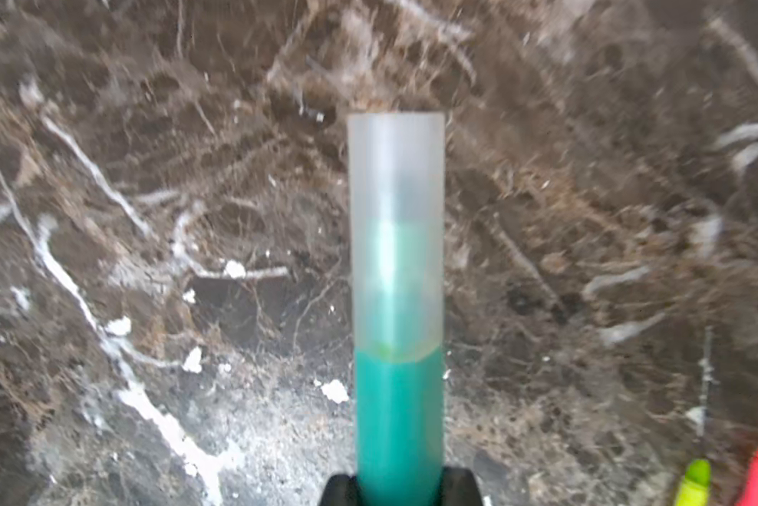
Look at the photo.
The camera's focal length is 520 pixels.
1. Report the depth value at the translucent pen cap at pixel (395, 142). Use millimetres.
75
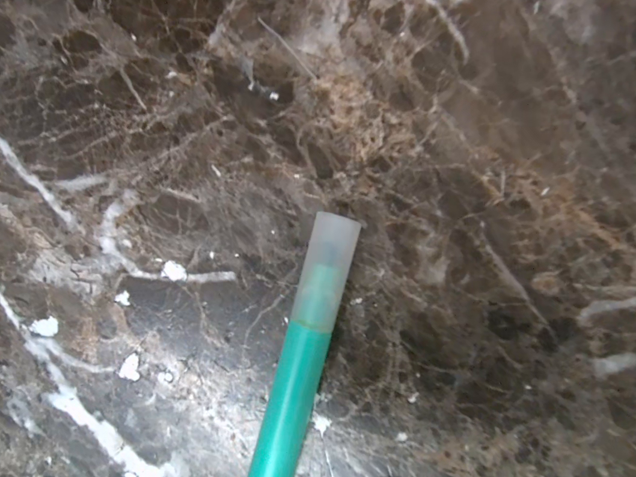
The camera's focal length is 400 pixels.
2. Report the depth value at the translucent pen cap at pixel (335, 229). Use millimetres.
131
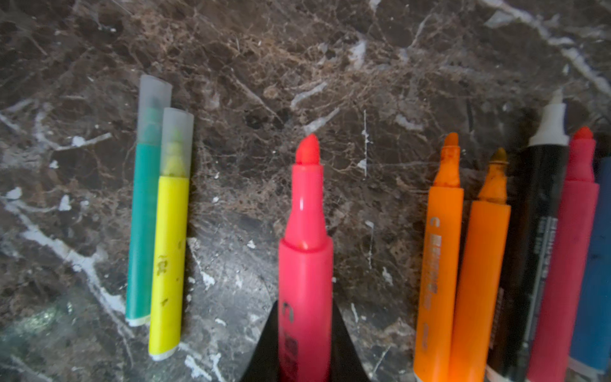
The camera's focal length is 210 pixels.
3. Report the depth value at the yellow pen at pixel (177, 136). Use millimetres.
120
